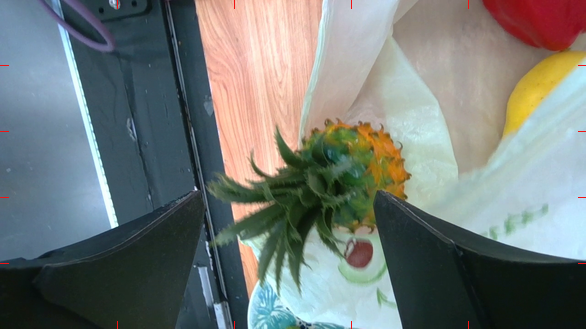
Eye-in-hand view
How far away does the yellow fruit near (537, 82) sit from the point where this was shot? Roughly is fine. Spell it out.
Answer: ten inches
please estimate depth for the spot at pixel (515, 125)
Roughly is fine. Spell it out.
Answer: eleven inches
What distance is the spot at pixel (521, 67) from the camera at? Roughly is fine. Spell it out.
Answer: eleven inches
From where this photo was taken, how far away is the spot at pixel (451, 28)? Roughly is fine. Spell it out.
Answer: eleven inches
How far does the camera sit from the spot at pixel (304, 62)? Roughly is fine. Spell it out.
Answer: twelve inches
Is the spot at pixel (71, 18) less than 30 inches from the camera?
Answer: yes
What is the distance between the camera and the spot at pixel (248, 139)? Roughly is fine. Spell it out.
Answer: thirteen inches
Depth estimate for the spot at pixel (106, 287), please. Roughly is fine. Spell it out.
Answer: three inches
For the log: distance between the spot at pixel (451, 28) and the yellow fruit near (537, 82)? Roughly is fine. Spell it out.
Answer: four inches
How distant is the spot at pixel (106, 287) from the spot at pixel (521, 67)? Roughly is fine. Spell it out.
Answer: fifteen inches
